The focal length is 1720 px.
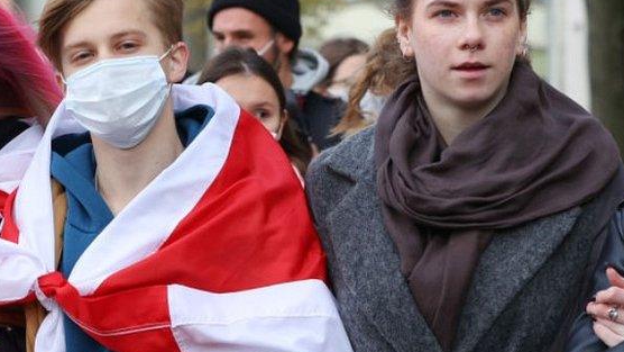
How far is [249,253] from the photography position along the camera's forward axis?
4.15 meters

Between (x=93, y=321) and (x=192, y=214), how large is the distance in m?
0.35

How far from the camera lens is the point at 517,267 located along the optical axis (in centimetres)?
411

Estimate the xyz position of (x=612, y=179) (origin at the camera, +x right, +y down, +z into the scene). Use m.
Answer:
(0.74, 0.01, 4.24)

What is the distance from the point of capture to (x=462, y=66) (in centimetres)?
425

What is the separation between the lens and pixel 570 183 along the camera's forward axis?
13.7ft

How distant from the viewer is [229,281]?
13.5ft

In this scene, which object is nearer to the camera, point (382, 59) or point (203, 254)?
point (203, 254)

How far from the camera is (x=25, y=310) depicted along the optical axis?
4.28 m

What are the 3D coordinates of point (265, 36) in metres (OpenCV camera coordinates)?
(-0.21, -0.64, 7.91)

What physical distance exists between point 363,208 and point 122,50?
0.75m

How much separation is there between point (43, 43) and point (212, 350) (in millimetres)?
1030

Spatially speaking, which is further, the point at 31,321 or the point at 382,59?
the point at 382,59

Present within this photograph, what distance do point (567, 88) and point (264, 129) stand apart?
3164 cm

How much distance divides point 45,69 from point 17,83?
0.32ft

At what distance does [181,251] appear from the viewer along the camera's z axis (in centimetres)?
407

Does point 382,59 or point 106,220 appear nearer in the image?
point 106,220

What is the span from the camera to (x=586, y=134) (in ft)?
13.9

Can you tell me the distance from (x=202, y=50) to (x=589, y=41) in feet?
31.9

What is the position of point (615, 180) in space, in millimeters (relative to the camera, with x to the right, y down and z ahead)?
(755, 11, 4254)

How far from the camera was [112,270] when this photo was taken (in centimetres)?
405
